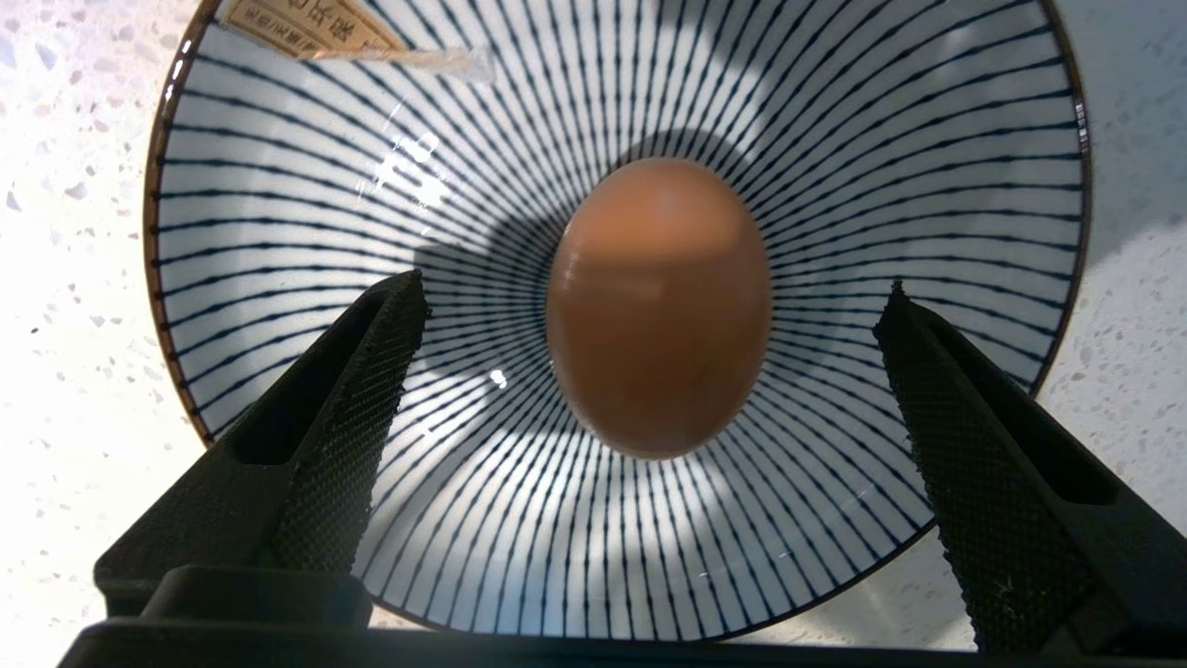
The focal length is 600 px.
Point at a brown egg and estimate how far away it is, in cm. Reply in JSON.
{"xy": [661, 276], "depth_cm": 10.1}
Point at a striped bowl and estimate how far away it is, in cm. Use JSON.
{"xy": [879, 114], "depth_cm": 12.5}
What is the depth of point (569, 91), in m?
0.128
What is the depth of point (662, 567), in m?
0.165
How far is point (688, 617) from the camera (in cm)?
15.9
